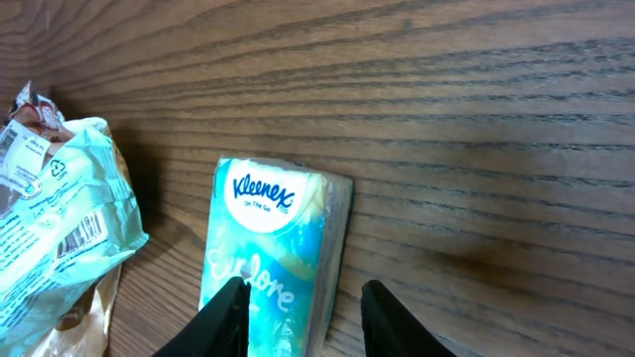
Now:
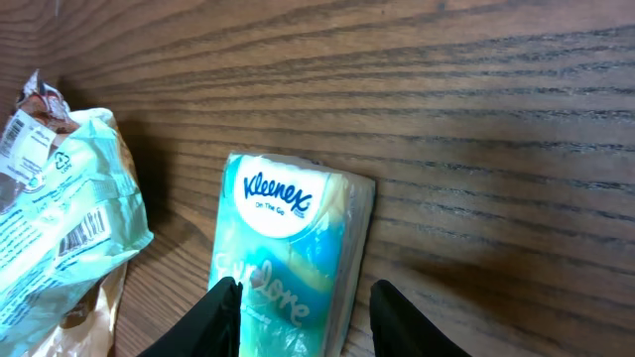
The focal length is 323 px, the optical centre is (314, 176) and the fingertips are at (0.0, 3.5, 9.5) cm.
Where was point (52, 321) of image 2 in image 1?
[48, 324]
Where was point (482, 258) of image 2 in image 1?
[450, 246]
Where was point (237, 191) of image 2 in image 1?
[227, 192]
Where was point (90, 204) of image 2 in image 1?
[87, 209]
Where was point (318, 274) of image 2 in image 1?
[301, 263]
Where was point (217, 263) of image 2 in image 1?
[210, 258]
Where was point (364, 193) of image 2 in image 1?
[342, 191]
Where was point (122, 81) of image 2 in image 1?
[115, 92]
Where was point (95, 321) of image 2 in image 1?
[90, 324]
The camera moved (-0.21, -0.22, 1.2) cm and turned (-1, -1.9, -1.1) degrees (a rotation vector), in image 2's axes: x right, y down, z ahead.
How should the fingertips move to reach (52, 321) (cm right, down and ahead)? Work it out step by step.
In image 1: (48, 324)
Lens distortion: small
With the camera's turn undone = (48, 324) rotated by (1, 1.9, 1.1) degrees = (65, 309)
Parallax in x = 65 - 52 = 13 px
Pixels from centre = 65 - 314 = -249 px
Depth = (focal length · move right - pixels from centre · move ahead) / parallax = (323 · (-0.21) - (-249) · 1.2) / 13 = (-67.83 - (-298.8)) / 13 = 230.97 / 13 = 17.8 cm
Right of the camera ≈ -14.7 cm
Down from the camera ≈ 8.1 cm
From the fingertips = (right, down, depth) - fingertips = (-14.7, 8.1, 17.8) - (0.0, 3.5, 9.5) = (-14.7, 4.6, 8.3) cm
Between the fingers? no
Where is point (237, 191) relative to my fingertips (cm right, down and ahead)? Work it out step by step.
In image 1: (227, 192)
Lens distortion: small
With the camera's turn undone = (227, 192) rotated by (1, 1.9, 1.1) degrees = (238, 185)
Parallax in y = 185 - 191 = -6 px, too small to triangulate
Depth ≈ 11.6 cm
Right of the camera = (x - centre x) · depth / focal length = (237 - 314) · 11.6 / 323 = -2.8 cm
Down from the camera = (y - centre y) · depth / focal length = (191 - 176) · 11.6 / 323 = 0.5 cm
From the fingertips = (right, down, depth) - fingertips = (-2.8, 0.5, 11.6) - (0.0, 3.5, 9.5) = (-2.8, -3.0, 2.1) cm
Between the fingers? no
